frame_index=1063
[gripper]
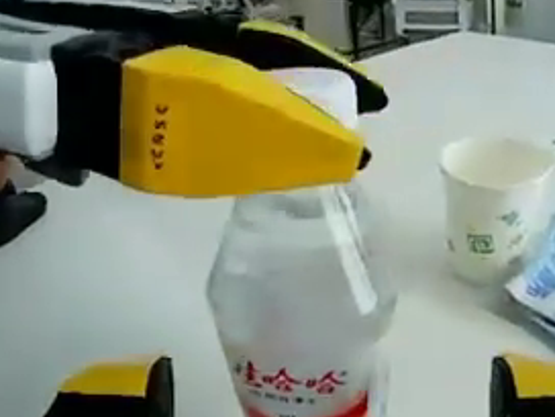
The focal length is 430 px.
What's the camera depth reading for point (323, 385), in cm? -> 11.9 cm.
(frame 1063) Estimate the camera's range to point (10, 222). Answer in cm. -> 43.8 cm.
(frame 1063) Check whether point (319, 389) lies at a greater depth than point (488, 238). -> No.
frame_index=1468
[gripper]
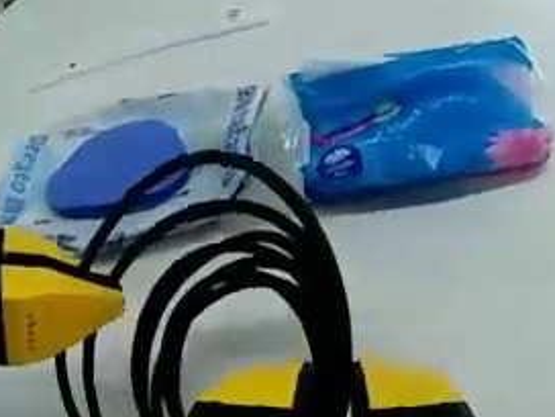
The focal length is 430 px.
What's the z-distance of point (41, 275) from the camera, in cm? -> 12.9 cm.
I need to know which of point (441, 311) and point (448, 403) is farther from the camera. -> Point (441, 311).
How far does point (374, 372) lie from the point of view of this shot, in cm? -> 10.4 cm.
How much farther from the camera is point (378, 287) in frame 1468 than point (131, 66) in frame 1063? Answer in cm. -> 11.5 cm.
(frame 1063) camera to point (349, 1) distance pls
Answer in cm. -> 339.1 cm.
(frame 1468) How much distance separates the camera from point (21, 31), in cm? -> 65.5 cm.
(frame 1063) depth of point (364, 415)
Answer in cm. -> 13.5 cm.
